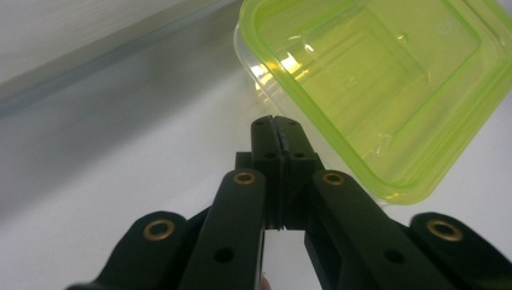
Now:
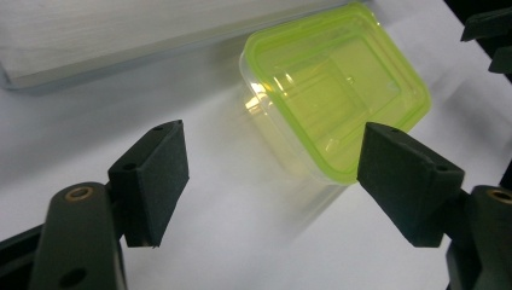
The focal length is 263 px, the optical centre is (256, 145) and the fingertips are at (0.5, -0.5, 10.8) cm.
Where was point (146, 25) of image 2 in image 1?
[117, 5]
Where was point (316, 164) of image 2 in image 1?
[354, 173]
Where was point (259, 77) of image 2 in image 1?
[261, 57]
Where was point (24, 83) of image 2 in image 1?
out of view
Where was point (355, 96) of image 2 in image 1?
[406, 55]
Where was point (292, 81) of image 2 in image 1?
[314, 52]
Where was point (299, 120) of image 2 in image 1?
[323, 108]
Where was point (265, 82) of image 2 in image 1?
[270, 62]
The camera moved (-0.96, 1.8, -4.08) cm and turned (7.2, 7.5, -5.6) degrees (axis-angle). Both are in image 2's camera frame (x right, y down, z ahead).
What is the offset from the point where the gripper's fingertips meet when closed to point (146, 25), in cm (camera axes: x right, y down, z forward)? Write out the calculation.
Match in image 1: (117, 5)
Lens distortion: small
Without the rotation = (117, 5) rotated by (-7.2, -7.5, 5.6) degrees = (94, 22)
Disparity in x = 94 − 146 = -52 px
Pixels from centre = 94 − 256 = -162 px
Depth = (focal length × move right − pixels from centre × move ahead) ÷ disparity = (263 × (-0.96) − (-162) × (-4.08)) ÷ (-52) = (-252.48 − 660.96) ÷ (-52) = -913.44 ÷ (-52) = 17.6 cm
Right of the camera = (x − centre x) × depth ÷ focal length = (146 − 256) × 17.6 ÷ 263 = -7.4 cm
Down from the camera = (y − centre y) × depth ÷ focal length = (25 − 145) × 17.6 ÷ 263 = -8.0 cm
Offset = (right, down, depth) − fingertips = (-7.4, -8.0, 17.6) − (0.5, -0.5, 10.8) = (-7.9, -7.5, 6.8) cm
Between the fingers? no
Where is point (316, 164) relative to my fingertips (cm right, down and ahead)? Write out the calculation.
Match in image 1: (354, 173)
Lens distortion: small
Without the rotation = (354, 173) rotated by (-7.2, -7.5, 5.6) degrees = (314, 213)
Disparity in y = 213 − 164 = 49 px
Pixels from centre = 213 − 145 = 68 px
Depth = (focal length × move down − pixels from centre × move ahead) ÷ disparity = (263 × 1.8 − 68 × (-4.08)) ÷ 49 = (473.4 − (-277.44)) ÷ 49 = 750.84 ÷ 49 = 15.3 cm
Right of the camera = (x − centre x) × depth ÷ focal length = (316 − 256) × 15.3 ÷ 263 = 3.5 cm
Down from the camera = (y − centre y) × depth ÷ focal length = (164 − 145) × 15.3 ÷ 263 = 1.1 cm
Offset = (right, down, depth) − fingertips = (3.5, 1.1, 15.3) − (0.5, -0.5, 10.8) = (3.0, 1.6, 4.5) cm
Between the fingers? no
